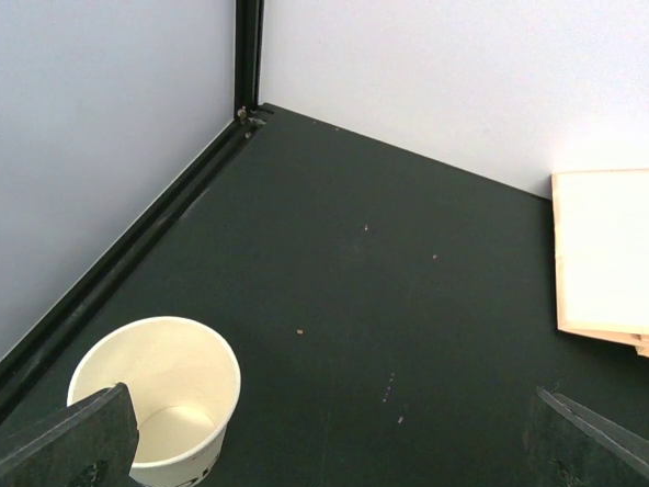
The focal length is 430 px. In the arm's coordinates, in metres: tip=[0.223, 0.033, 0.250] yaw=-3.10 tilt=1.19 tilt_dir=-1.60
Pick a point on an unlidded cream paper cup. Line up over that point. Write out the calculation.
Unlidded cream paper cup: at (158, 400)
Where the gripper would land: below the image
Offset right in the image: about -0.086 m
Offset up in the image: about 0.095 m
Image right, in the arm's axes = (cos(yaw), sin(yaw)) = (cos(-3.10), sin(-3.10)) = (-0.999, -0.042)
Image up, in the arm's axes = (-sin(yaw), cos(yaw)) = (0.042, -0.999)
Move = offset right * image right + offset up * image up = -0.086 * (-0.999, -0.042) + 0.095 * (0.042, -0.999) = (0.090, -0.091) m
Goal = tip + move = (0.223, 0.033) + (0.090, -0.091) = (0.313, -0.058) m
Length of the move = sqrt(0.090^2 + (-0.091)^2) = 0.128 m
Already lined up (within 0.02 m)? 0.128 >= 0.02, so no
